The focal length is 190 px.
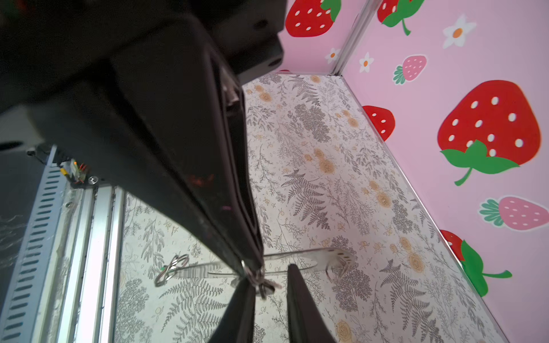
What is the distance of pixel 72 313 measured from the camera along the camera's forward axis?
0.283 metres

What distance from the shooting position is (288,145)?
53.7 cm

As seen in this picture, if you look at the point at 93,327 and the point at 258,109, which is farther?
the point at 258,109

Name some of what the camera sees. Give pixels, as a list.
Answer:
- keyring [327, 257]

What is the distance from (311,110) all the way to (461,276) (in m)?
0.557

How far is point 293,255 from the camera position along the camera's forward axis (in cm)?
38.8

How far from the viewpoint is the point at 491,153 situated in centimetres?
42.5

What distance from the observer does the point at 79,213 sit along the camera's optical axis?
1.131ft

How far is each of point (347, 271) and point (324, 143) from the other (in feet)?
1.043

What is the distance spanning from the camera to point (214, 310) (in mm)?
321

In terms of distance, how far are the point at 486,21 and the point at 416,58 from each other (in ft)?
0.462

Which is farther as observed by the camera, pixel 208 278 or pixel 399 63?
pixel 399 63

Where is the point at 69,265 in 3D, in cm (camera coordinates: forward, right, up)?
(30.7, -32.4, -14.8)

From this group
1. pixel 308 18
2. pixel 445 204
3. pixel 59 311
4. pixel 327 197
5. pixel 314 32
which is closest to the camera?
pixel 59 311

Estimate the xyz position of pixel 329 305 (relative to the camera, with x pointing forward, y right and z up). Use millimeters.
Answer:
(363, 110, -246)

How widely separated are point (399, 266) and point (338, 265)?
0.152 m

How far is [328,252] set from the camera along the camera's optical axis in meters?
0.407

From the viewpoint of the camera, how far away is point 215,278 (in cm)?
34.4
